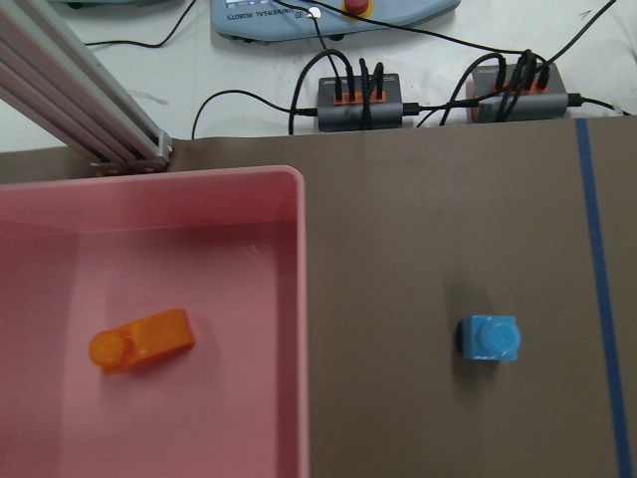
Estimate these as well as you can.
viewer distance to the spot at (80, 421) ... 0.379 metres
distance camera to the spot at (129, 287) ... 0.403 metres
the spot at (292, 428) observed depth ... 0.365 metres
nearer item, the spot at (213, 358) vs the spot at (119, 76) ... the spot at (213, 358)
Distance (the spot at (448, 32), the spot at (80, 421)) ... 0.565 metres
